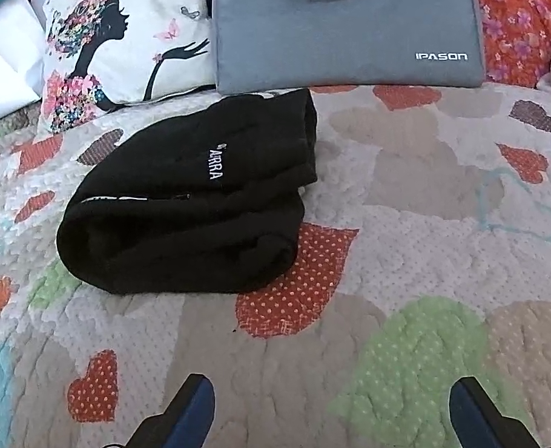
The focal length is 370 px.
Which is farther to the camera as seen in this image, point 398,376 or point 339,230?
point 339,230

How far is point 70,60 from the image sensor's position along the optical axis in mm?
524

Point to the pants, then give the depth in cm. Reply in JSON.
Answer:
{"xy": [198, 202], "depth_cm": 22.1}

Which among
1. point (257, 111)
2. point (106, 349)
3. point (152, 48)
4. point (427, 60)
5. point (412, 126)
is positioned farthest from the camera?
point (152, 48)

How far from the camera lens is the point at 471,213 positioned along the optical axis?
244 mm

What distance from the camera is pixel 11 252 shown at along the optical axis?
33.3 cm

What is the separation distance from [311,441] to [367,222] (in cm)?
15.3

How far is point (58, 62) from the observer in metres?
0.537

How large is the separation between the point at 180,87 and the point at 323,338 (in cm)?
48.3

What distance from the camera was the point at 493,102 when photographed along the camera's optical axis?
391 millimetres

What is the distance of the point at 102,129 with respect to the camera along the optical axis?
53.5 cm

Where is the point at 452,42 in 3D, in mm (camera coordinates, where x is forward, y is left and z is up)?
(426, -226, 259)

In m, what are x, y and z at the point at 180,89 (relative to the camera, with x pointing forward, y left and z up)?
(0.544, 0.152, 0.211)

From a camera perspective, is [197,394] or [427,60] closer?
[197,394]

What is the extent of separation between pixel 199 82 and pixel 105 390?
47.4cm

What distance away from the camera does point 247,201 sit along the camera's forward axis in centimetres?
22.5

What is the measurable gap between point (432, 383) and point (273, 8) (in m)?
0.510

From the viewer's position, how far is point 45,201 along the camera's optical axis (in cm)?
40.9
